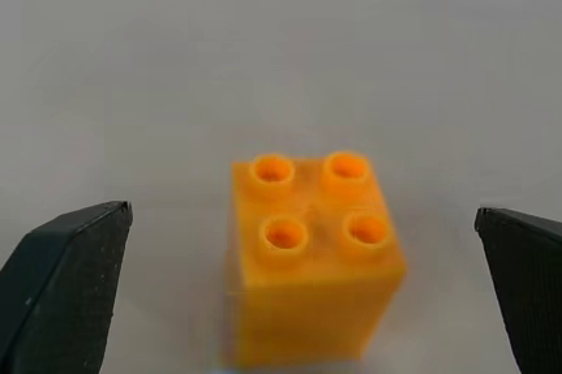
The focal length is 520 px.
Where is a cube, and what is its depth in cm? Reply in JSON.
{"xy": [313, 258], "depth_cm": 10.7}
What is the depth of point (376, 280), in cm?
10.5
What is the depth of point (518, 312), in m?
0.09
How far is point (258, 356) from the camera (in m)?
0.13
